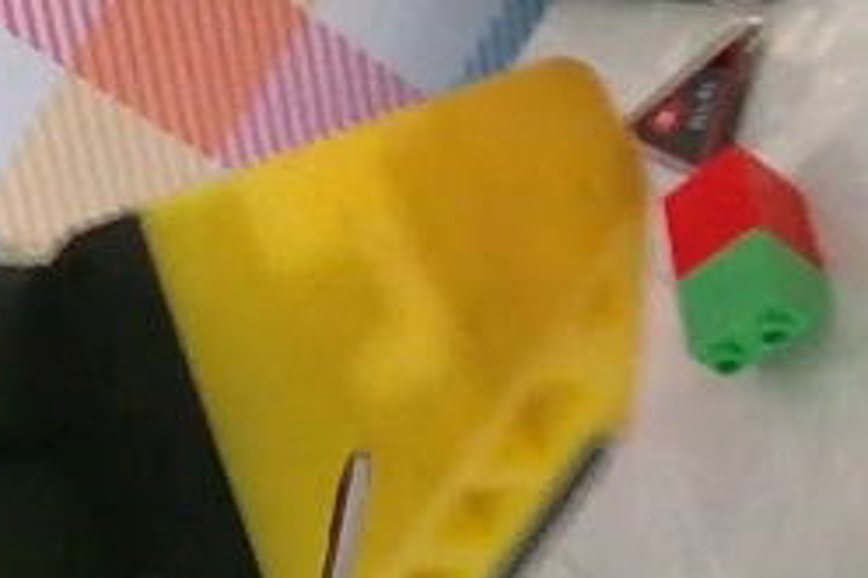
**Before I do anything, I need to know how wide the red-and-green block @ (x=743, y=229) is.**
4.3 cm or so.

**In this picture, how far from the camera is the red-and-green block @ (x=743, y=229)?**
39.6 cm, roughly.

